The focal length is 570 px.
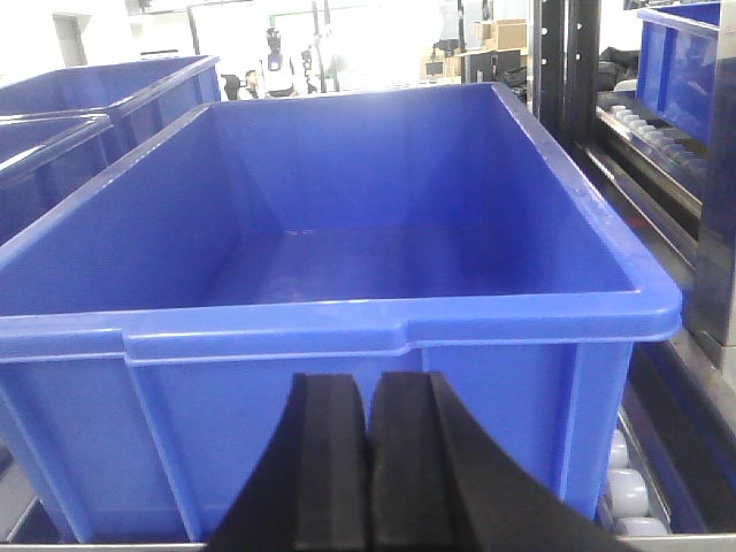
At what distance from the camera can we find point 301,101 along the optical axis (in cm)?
65.7

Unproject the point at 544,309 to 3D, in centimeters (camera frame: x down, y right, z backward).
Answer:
(2.2, 7.4, -24.0)

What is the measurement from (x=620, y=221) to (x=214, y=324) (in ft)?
0.704

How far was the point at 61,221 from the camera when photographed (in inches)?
14.64

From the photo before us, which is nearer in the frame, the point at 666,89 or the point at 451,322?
the point at 451,322

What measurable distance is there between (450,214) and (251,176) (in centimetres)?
24.8

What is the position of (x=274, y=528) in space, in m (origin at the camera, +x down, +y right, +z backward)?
(0.033, -0.011, -0.070)

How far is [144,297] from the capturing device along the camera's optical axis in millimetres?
464

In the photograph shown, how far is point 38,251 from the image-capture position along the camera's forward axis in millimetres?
348

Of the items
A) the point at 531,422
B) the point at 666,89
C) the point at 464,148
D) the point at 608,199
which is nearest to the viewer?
the point at 531,422

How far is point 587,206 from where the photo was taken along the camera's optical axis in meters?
0.326

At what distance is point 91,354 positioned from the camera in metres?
0.257

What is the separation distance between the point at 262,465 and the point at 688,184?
0.767m

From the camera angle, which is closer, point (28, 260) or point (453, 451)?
point (453, 451)

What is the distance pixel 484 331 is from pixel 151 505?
0.217 meters

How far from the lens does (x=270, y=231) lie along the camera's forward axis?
2.365 ft

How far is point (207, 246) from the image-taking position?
0.608m

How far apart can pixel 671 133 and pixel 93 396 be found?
983 mm

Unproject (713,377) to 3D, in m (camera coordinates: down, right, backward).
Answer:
(0.085, 0.243, -0.403)

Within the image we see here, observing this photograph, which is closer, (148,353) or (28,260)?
(148,353)

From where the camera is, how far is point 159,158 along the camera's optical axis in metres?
0.515

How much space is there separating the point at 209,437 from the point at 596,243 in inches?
8.78

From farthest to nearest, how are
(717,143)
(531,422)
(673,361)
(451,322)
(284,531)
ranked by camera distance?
(673,361), (717,143), (531,422), (451,322), (284,531)
